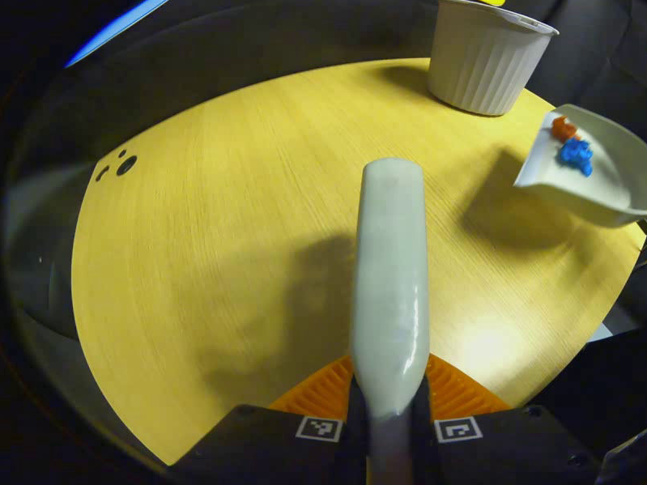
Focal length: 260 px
What's the distance to the spot at (316,383) from the camera position? Answer in a sentence.
As far as I can tell, the spot at (316,383) is 103 mm from the camera.
Tell me the distance from the viewpoint to the spot at (521,399). Answer in a sentence.
As far as I can tell, the spot at (521,399) is 149 mm from the camera.
What's the depth of the spot at (337,148) in this frame? Answer in a sentence.
The distance between the camera and the spot at (337,148) comes out to 318 mm.
depth of the spot at (294,212)
Answer in a sentence.
The spot at (294,212) has a depth from the camera of 278 mm.
Along the viewing direction, how far away is the spot at (258,258)? Answer in a sentence.
From the lens, the spot at (258,258) is about 258 mm away.
In this picture, how far from the camera is the spot at (183,256)? Tell me briefly.
The spot at (183,256) is at a depth of 273 mm.
How far from the camera would you say the spot at (425,135) is? Answer in a sentence.
From the viewpoint of this photo, the spot at (425,135) is 315 mm away.
